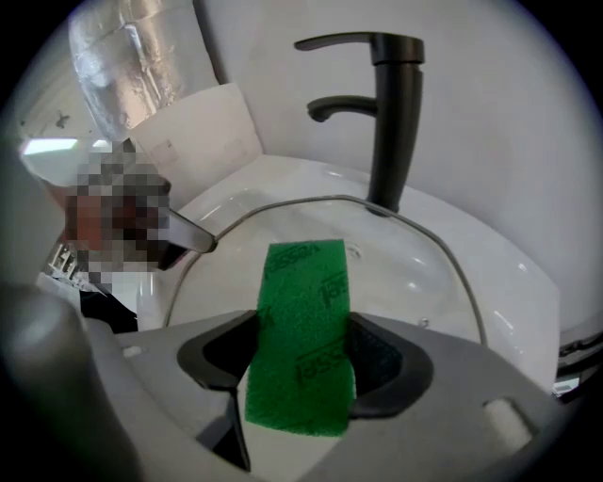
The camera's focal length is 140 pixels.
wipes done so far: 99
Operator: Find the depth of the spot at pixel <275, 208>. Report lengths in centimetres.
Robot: 24 cm
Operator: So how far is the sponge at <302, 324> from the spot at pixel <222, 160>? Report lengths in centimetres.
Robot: 44 cm
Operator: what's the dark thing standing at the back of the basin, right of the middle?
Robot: a black faucet
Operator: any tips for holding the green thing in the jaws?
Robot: grip it gently but firmly by its sides, since it's soft and can squash.
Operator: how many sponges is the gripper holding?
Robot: just one
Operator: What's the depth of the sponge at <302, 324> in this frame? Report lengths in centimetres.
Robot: 9 cm
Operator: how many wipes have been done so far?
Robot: 99 wipes
